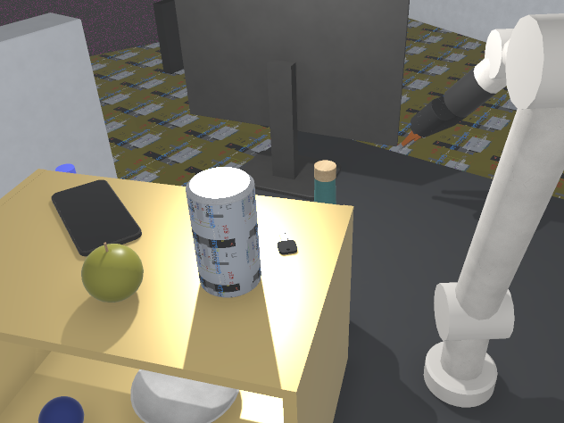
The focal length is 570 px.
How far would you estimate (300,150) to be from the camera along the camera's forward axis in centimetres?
144.3

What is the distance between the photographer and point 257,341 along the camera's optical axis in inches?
21.01

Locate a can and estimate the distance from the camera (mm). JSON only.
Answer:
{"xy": [225, 230], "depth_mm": 532}

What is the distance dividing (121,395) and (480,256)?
0.533 meters

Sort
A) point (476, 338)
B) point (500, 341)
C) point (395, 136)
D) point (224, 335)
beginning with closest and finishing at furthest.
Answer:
point (224, 335)
point (476, 338)
point (500, 341)
point (395, 136)

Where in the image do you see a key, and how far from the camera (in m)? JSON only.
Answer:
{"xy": [286, 244], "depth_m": 0.650}

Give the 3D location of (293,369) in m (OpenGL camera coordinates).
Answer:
(0.010, -0.140, -0.504)

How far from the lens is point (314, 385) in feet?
1.896

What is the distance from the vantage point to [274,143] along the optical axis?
50.06 inches

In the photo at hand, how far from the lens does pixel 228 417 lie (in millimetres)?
779

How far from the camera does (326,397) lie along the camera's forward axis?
679 millimetres

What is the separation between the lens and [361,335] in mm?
910

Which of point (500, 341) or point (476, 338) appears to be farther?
point (500, 341)

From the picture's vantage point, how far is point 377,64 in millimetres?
1104

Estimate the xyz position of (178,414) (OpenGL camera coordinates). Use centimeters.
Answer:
(-14.2, -27.9, -78.1)

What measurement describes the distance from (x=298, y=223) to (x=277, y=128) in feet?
1.943

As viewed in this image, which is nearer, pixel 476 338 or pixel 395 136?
pixel 476 338

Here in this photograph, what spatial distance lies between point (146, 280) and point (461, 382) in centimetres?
46.1

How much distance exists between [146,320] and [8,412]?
15.24 inches

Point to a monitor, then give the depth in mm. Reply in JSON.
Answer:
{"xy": [294, 66], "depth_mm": 1172}

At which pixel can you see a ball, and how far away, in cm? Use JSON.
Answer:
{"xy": [62, 415], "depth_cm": 73.1}
